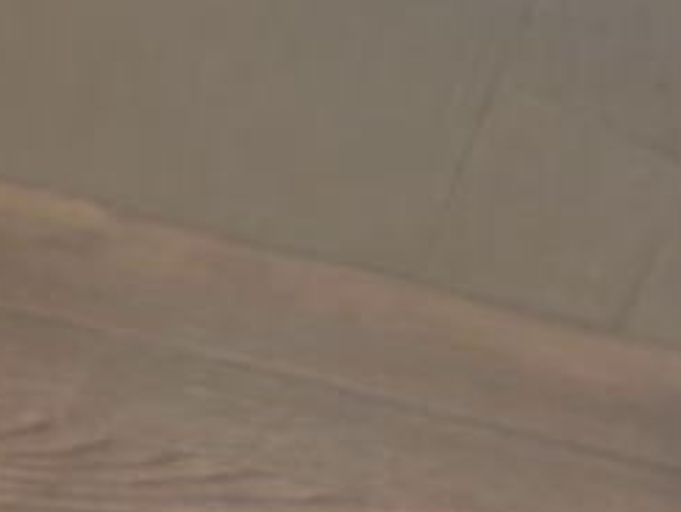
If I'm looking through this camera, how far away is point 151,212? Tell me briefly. From the lens, point 151,212 is about 24 in away.
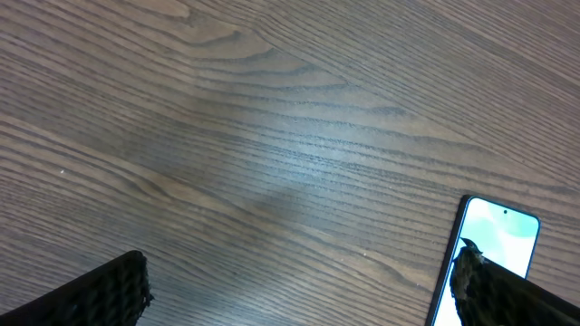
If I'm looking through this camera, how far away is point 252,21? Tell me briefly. From the lens, point 252,21 is about 9 in away.
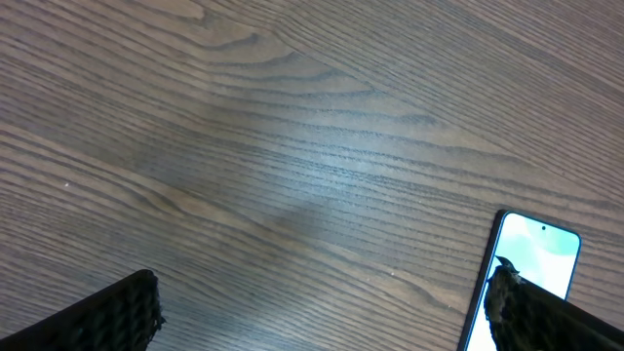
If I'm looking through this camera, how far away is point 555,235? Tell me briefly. From the lens, point 555,235 is about 10 in away.
